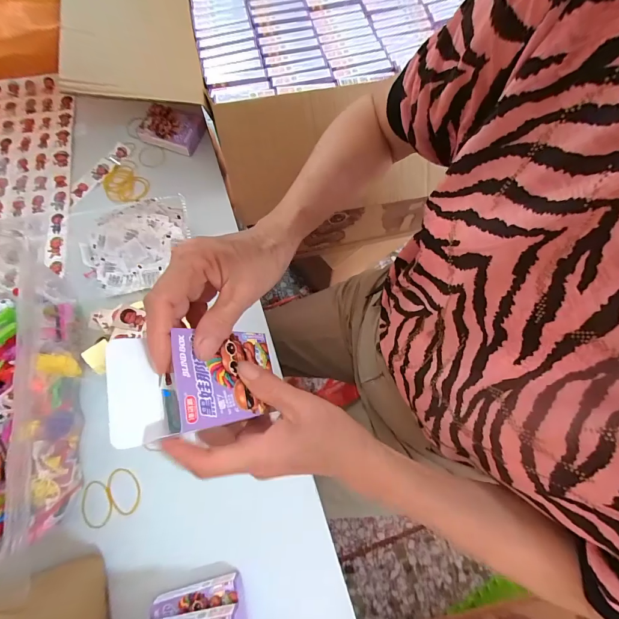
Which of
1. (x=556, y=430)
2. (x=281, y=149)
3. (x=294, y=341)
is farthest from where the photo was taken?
(x=294, y=341)

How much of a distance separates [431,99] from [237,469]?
0.315 m

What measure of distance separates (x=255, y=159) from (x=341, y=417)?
0.416m

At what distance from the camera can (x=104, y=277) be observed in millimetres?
472

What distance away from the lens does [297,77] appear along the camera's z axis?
20.03 inches

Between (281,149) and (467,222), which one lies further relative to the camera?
(281,149)

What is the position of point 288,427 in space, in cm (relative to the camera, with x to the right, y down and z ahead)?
(-1.5, 8.3, 23.5)

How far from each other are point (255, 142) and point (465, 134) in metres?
0.322

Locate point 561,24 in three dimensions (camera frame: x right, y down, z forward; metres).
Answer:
(0.129, -0.146, 0.171)

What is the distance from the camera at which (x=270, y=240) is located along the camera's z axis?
251 mm

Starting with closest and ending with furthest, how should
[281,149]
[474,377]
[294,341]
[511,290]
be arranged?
[511,290] < [474,377] < [281,149] < [294,341]

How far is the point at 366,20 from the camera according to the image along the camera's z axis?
0.568 meters

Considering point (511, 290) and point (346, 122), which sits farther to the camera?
point (346, 122)

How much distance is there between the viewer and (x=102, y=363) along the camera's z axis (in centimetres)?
39.9

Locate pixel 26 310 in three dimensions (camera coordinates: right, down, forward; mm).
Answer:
(-336, 1, 396)

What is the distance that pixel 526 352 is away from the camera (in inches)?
9.51

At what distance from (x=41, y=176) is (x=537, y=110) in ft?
2.150

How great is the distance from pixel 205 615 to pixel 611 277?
1.444ft

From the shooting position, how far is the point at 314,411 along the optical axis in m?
0.242

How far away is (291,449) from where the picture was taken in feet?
0.748

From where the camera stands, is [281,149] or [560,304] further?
[281,149]

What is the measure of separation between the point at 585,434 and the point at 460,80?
24.8cm

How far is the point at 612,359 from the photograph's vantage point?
7.49 inches
